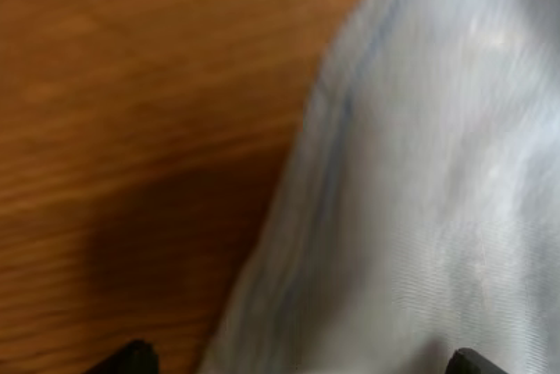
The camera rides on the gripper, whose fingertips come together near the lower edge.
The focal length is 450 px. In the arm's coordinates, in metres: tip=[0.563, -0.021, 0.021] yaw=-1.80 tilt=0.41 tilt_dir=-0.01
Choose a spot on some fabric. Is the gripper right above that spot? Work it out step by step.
Fabric: at (507, 218)
Going straight down, the gripper lands at: (308, 330)
Offset right in the picture ≈ 0.048 m
Offset up in the picture ≈ 0.030 m
Picture right, in the arm's axes = (cos(yaw), sin(yaw)) = (cos(-1.80), sin(-1.80)) = (-0.227, -0.974)
Picture up, in the arm's axes = (-sin(yaw), cos(yaw)) = (0.974, -0.227)
Move = offset right · picture right + offset up · picture up = 0.048 · (-0.227, -0.974) + 0.030 · (0.974, -0.227) = (0.018, -0.054) m
New position = tip + move = (0.563, -0.021) + (0.018, -0.054) = (0.581, -0.075) m
Distance to move = √(0.018² + (-0.054)²) = 0.057 m
Lined up (within 0.02 m)? 0.057 ≥ 0.02, so no
